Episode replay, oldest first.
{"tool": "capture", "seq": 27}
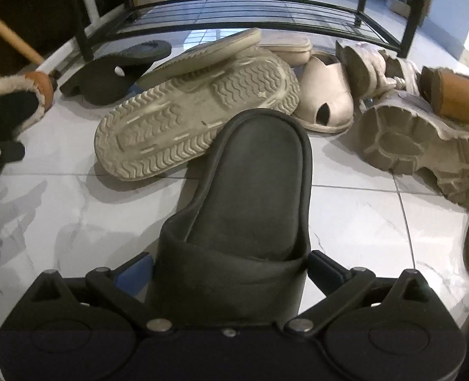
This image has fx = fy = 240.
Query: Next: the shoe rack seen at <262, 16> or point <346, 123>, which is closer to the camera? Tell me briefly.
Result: Pretty sure it's point <346, 123>.
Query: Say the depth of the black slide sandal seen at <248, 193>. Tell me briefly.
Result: I'd say 0.178m.
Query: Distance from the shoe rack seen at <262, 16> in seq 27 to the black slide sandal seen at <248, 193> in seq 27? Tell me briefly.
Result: About 0.657m.
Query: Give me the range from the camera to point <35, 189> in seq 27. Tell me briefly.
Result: Somewhere near 0.269m.
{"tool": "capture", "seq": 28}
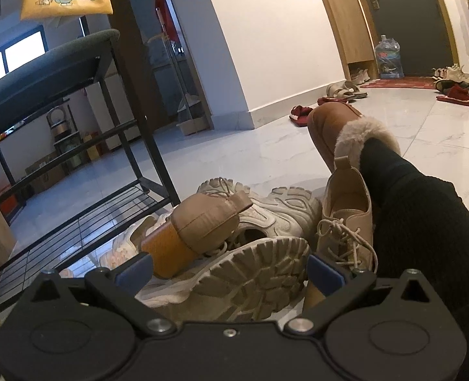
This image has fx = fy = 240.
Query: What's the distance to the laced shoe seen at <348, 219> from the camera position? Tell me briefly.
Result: That's 0.231m.
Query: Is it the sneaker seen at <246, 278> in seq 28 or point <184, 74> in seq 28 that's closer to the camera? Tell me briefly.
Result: The sneaker seen at <246, 278> in seq 28 is nearer the lens.
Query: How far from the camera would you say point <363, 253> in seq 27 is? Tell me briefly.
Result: About 0.216m from the camera.
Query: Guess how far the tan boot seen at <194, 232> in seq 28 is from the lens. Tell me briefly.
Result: That's 0.238m.
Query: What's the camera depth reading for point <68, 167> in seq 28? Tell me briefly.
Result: I'd say 2.532m.
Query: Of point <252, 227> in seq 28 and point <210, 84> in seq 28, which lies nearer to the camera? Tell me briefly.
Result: Looks like point <252, 227> in seq 28.
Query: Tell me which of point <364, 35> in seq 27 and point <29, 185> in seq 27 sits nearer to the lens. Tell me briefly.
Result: Point <29, 185> in seq 27 is nearer the lens.
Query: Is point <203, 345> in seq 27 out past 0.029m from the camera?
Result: yes
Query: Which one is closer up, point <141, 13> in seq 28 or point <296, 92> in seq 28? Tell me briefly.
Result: Point <296, 92> in seq 28 is closer to the camera.
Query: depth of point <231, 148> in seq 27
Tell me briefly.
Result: Roughly 0.195m from the viewpoint.
